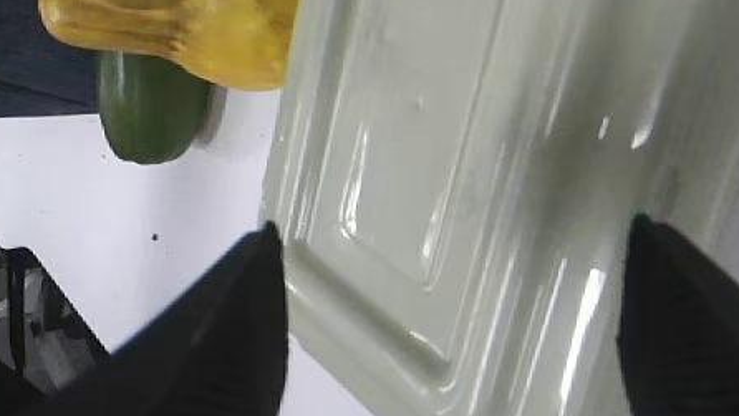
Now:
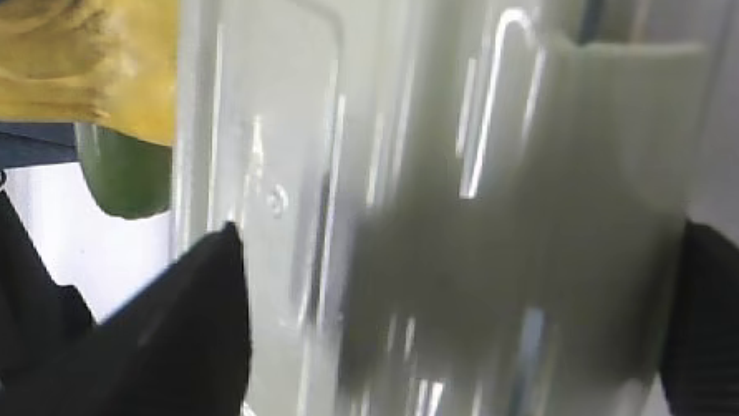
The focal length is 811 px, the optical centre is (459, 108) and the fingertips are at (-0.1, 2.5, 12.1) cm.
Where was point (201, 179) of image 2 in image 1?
[326, 92]
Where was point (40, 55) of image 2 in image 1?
out of view
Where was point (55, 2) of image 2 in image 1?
out of view
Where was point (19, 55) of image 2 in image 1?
out of view
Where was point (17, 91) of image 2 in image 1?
[109, 19]
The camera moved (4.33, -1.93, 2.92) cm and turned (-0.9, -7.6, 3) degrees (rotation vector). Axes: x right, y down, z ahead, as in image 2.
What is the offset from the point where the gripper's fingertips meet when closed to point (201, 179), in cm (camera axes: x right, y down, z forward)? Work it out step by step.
Match in image 1: (326, 92)
Lens distortion: small
With the camera's turn undone = (326, 92) rotated by (0.9, 7.6, -3) degrees = (434, 84)
Disparity in x = 434 − 201 = 233 px
Pixels from centre = 434 − 459 = -25 px
Depth = (focal length × move right − pixels from centre × move ahead) ÷ disparity = (811 × 4.33 − (-25) × 2.92) ÷ 233 = (3511.63 − (-73)) ÷ 233 = 3584.63 ÷ 233 = 15.4 cm
Right of the camera = (x − centre x) × depth ÷ focal length = (201 − 459) × 15.4 ÷ 811 = -4.9 cm
Down from the camera = (y − centre y) × depth ÷ focal length = (179 − 108) × 15.4 ÷ 811 = 1.3 cm
From the fingertips = (right, down, depth) − fingertips = (-4.9, 1.3, 15.4) − (-0.1, 2.5, 12.1) = (-4.8, -1.2, 3.3) cm
Would the fingertips close on that exact spot? no
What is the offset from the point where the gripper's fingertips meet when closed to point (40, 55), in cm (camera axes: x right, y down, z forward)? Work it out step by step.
Match in image 1: out of view, so can't triangulate
Estimated depth ≈ 20.0 cm
Right of the camera = (x − centre x) × depth ÷ focal length = (40 − 459) × 20.0 ÷ 811 = -10.3 cm
Down from the camera = (y − centre y) × depth ÷ focal length = (55 − 108) × 20.0 ÷ 811 = -1.3 cm
From the fingertips = (right, down, depth) − fingertips = (-10.3, -1.3, 20.0) − (-0.1, 2.5, 12.1) = (-10.2, -3.8, 7.9) cm
Would the fingertips close on that exact spot? no
